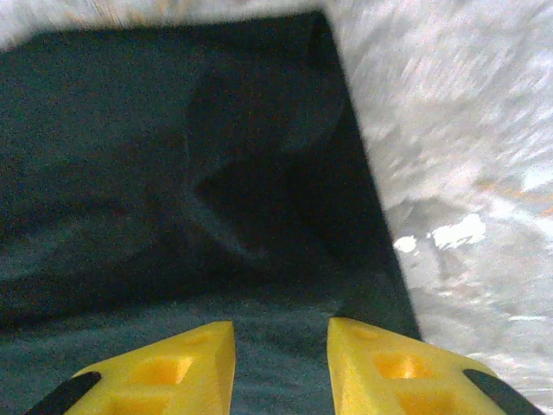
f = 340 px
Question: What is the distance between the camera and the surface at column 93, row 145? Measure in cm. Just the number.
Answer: 11.9

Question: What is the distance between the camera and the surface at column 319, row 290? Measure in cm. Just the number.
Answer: 11.6

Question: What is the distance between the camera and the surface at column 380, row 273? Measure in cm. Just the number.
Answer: 11.9

